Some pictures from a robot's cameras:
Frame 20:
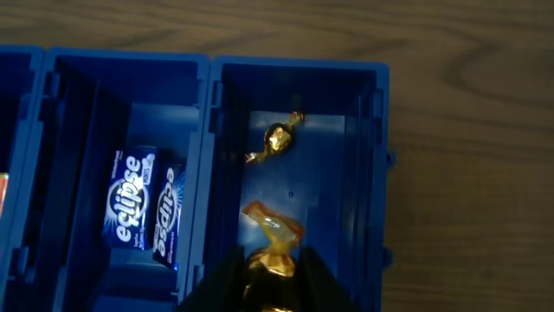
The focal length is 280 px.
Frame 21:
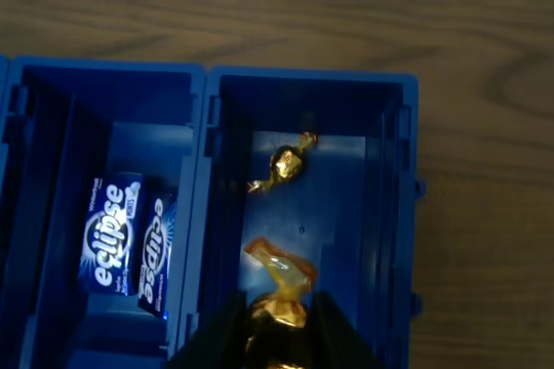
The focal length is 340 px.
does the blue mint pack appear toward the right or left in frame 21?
left

